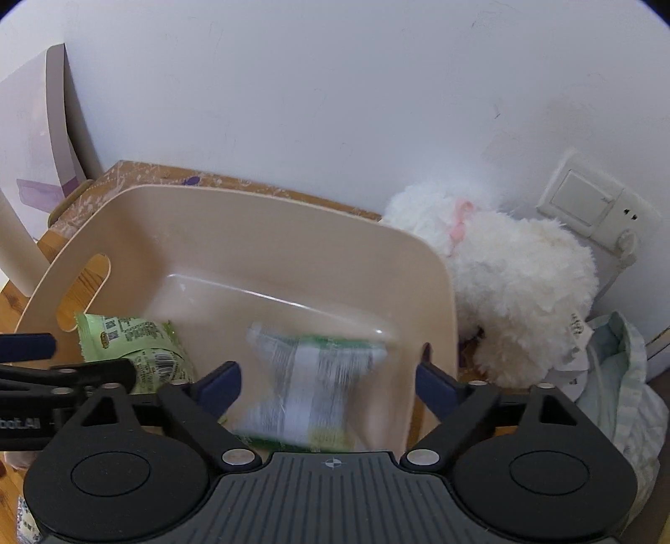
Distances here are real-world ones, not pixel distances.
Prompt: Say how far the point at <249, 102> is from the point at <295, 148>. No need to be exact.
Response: Best guess: 9 cm.

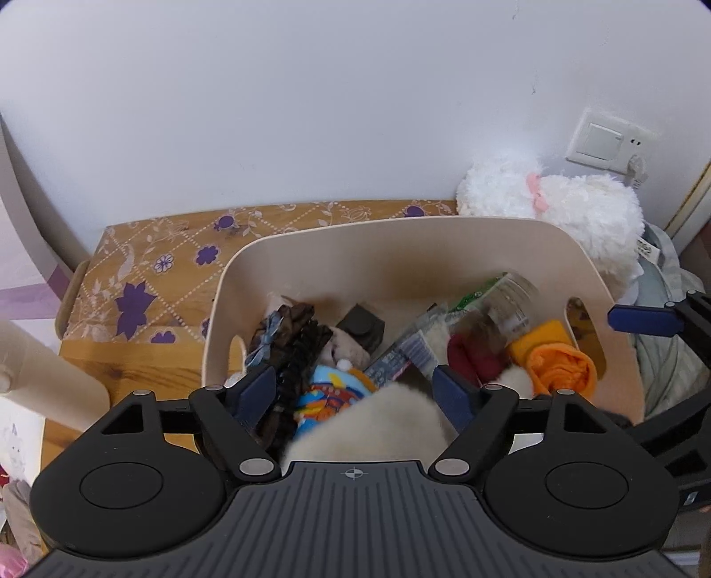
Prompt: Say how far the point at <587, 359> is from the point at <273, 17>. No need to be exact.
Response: Best guess: 38 cm.

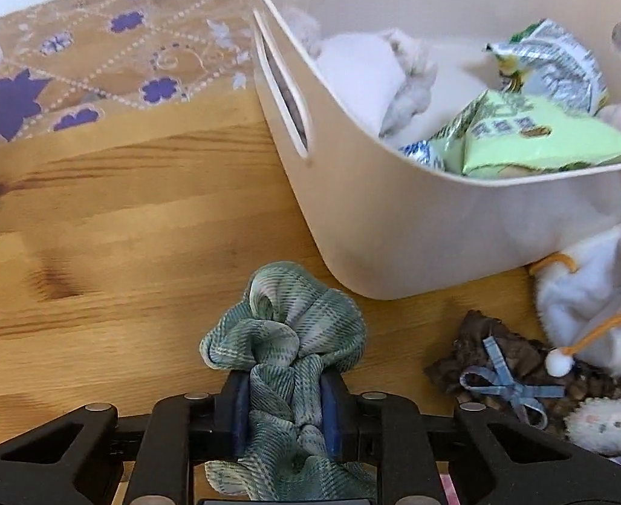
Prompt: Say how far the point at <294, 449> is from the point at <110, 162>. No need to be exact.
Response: Best guess: 21 cm.

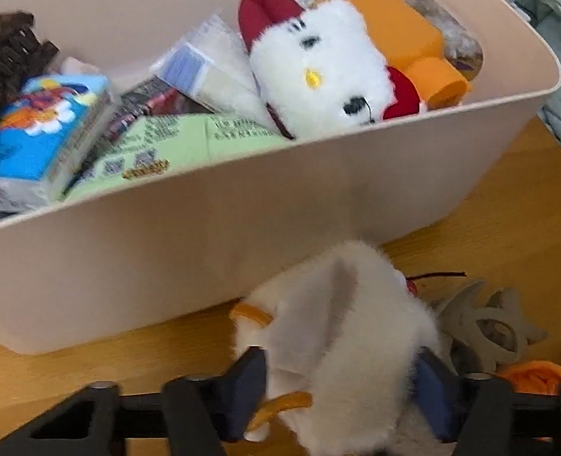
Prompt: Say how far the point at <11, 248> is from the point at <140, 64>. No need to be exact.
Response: Best guess: 22 cm.

